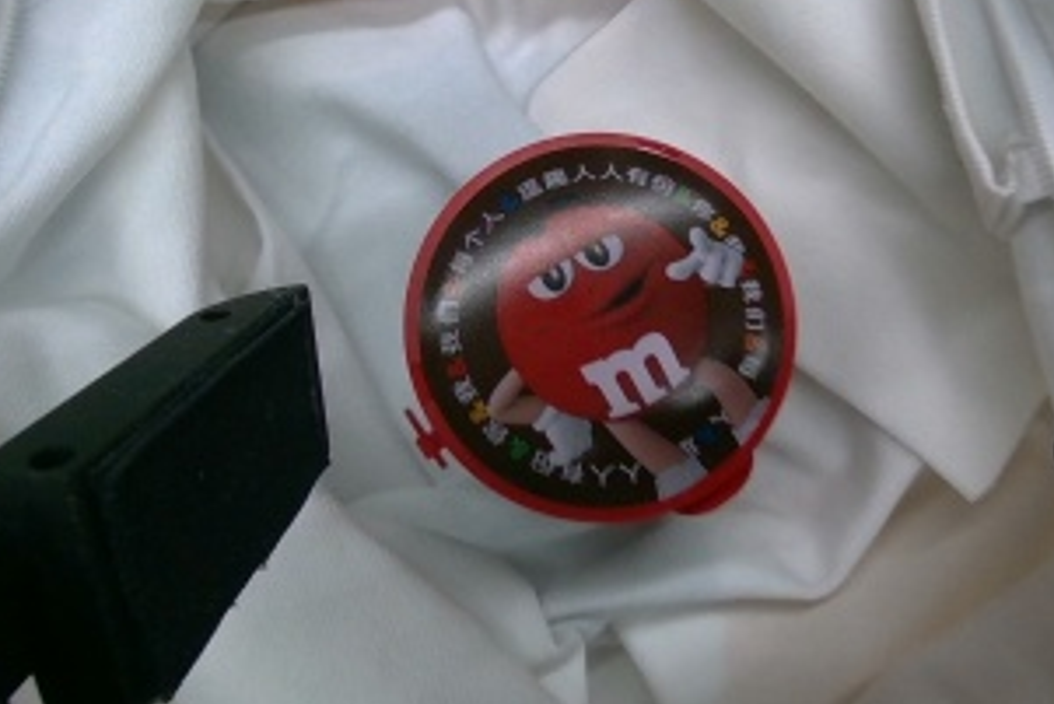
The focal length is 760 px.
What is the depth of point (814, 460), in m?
0.188
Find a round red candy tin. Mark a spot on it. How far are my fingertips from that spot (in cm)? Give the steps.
Where the fingertips would meet: at (705, 325), depth ≈ 11.2 cm
Round red candy tin: at (597, 302), depth ≈ 12.2 cm
Forward = object depth - fingertip depth = 12.2 - 11.2 = 1.0 cm
Right of the fingertips ≈ -1.6 cm
Down from the fingertips ≈ -0.3 cm
Straight-line distance = √(forward² + right² + down²) = √(1.0² + (-1.6)² + (-0.3)²) = 1.9 cm
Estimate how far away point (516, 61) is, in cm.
20.9
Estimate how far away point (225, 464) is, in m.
0.072
